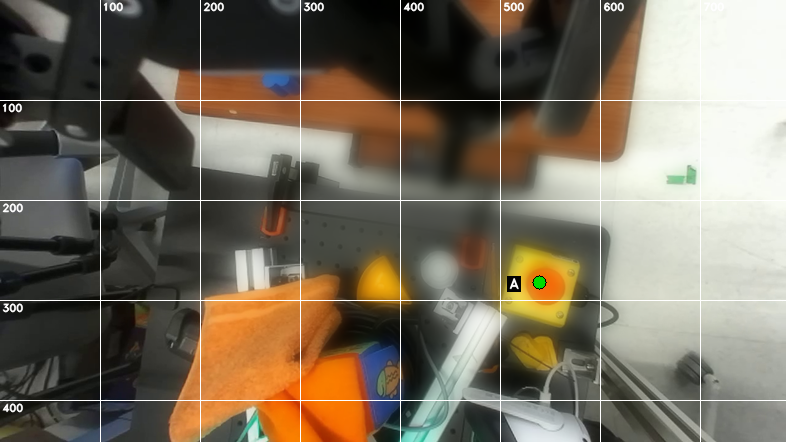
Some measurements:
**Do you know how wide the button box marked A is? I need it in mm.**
83

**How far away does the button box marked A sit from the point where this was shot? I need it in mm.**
548

